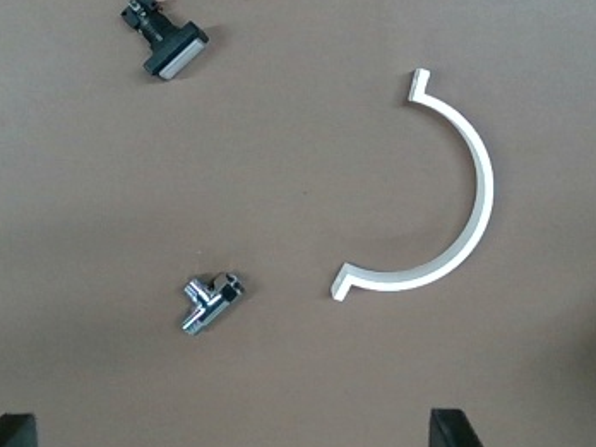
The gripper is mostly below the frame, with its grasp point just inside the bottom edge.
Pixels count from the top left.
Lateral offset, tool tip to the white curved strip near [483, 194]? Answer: Right: 17.1 cm
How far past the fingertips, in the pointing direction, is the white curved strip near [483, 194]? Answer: About 36.3 cm
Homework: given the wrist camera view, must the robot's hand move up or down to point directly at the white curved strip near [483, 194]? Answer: Up
